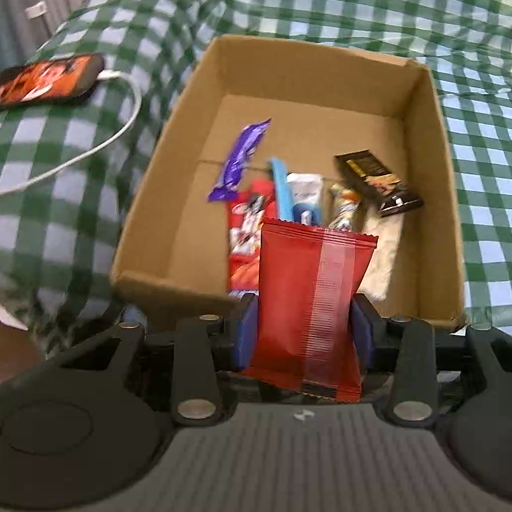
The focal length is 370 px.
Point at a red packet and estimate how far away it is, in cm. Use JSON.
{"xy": [312, 269], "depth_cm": 15.3}
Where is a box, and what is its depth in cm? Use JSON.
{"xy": [329, 100], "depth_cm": 50.5}
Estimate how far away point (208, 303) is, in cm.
26.5
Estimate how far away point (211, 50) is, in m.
0.413
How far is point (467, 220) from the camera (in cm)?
45.5
